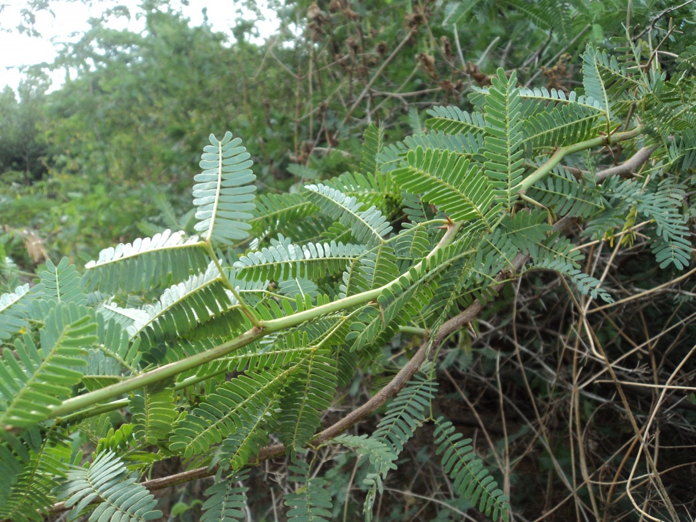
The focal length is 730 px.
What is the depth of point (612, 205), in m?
0.333
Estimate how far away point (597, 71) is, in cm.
32.6
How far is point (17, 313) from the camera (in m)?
0.225
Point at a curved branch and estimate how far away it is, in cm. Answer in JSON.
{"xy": [362, 409], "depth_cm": 27.9}
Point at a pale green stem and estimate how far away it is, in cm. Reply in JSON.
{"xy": [232, 344], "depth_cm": 23.0}
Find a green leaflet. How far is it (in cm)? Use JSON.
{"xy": [504, 137], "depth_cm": 27.5}
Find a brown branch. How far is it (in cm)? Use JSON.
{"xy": [627, 165], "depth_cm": 34.0}
